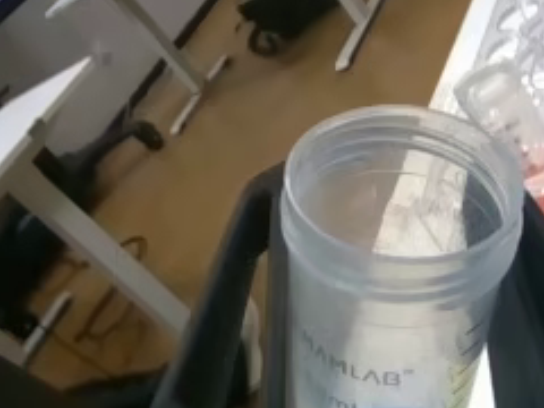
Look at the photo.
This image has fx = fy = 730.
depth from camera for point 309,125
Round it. ~8 ft.
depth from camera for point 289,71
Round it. ~10 ft.
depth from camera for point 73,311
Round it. ~9 ft.
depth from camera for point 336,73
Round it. ~9 ft.
